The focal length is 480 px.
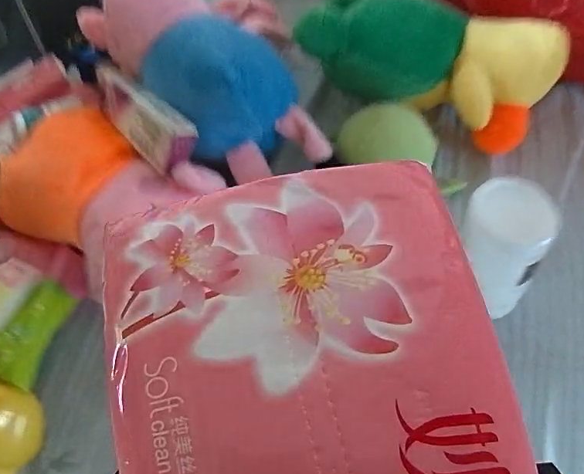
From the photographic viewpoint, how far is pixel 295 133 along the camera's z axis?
0.981 feet

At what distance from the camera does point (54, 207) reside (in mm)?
277

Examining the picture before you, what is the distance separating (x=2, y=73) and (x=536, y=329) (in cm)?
63.7

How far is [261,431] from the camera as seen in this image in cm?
9.3

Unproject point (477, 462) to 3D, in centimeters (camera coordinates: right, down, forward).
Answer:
(3.8, 4.6, 8.6)

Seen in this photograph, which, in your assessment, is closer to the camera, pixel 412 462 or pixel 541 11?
pixel 412 462

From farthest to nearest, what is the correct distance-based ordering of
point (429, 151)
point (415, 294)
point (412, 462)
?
point (429, 151) > point (415, 294) > point (412, 462)

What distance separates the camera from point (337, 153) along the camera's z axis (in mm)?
317

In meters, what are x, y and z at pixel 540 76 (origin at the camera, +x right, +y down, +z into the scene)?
(0.168, -0.121, 0.292)

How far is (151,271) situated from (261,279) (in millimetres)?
29

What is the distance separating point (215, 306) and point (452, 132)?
0.964 ft

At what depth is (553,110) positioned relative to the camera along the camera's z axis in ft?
1.19

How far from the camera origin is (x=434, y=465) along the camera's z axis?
0.283ft

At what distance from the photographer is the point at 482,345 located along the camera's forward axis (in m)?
0.10

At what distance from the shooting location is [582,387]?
0.22 m

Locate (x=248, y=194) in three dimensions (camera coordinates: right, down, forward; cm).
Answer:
(-1.2, -1.1, 12.6)

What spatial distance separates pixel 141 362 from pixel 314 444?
44 millimetres

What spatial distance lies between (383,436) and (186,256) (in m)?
0.06

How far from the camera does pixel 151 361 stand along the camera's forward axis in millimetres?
104

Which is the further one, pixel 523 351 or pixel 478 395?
pixel 523 351

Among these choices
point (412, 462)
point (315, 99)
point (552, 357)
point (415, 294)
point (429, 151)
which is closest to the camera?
point (412, 462)

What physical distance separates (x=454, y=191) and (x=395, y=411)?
24.3 centimetres
